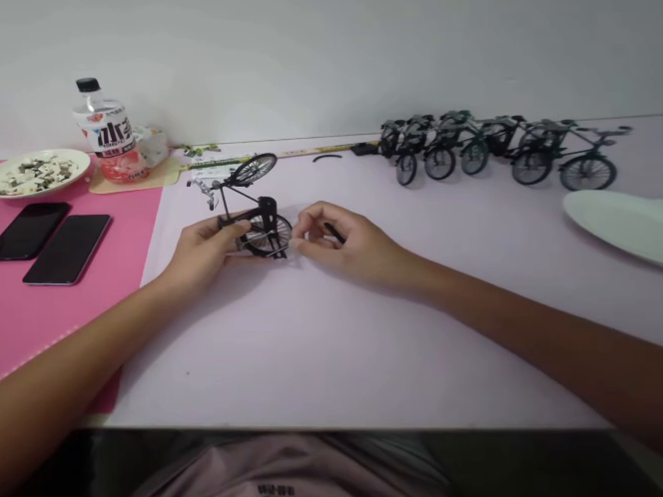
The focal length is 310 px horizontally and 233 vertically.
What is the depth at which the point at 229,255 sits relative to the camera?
361 mm

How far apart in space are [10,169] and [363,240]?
641 mm

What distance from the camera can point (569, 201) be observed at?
20.32 inches

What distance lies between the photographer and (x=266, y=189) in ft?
1.73

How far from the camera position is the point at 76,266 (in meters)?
0.34

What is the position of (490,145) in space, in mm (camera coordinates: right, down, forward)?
(258, -238, 643)

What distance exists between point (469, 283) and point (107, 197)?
518 mm

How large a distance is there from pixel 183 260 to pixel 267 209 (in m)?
0.13

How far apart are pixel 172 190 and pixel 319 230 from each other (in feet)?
0.92

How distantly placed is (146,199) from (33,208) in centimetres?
20.3

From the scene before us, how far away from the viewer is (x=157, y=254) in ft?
1.27

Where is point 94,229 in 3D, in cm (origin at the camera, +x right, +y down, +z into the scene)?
(-34.7, -3.1, 39.4)

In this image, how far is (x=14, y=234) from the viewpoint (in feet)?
1.16

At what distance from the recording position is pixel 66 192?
1.437 feet

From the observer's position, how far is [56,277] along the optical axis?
1.073 feet

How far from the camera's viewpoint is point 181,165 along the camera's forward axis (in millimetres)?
541

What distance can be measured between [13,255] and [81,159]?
31.1 centimetres

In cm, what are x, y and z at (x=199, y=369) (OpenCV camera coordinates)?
(-12.4, 15.6, 30.3)
